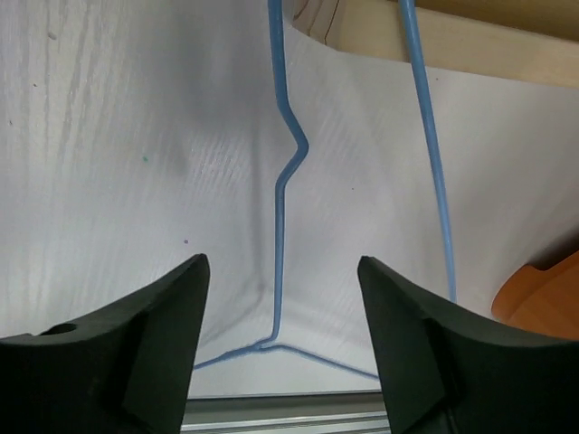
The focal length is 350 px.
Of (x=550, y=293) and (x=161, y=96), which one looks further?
(x=550, y=293)

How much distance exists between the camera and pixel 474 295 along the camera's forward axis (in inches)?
12.49

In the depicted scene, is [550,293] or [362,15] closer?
[362,15]

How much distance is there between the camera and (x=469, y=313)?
8.8 cm

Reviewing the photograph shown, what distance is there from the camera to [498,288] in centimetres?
32.4

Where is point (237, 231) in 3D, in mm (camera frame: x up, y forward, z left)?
(-7, 206, 31)

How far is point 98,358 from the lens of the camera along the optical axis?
2.46 inches

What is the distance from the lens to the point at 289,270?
236 mm

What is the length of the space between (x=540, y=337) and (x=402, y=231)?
178 millimetres

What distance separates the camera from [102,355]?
64 millimetres

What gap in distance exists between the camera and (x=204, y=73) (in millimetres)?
153

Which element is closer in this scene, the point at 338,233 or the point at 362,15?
the point at 362,15

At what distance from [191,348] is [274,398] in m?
0.237

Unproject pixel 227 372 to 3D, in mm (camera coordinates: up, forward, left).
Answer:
(-122, 281, 51)

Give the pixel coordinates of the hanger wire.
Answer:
(279,253)

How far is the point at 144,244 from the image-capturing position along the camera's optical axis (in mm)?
193

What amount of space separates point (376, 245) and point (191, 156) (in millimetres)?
139

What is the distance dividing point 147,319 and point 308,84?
130 millimetres
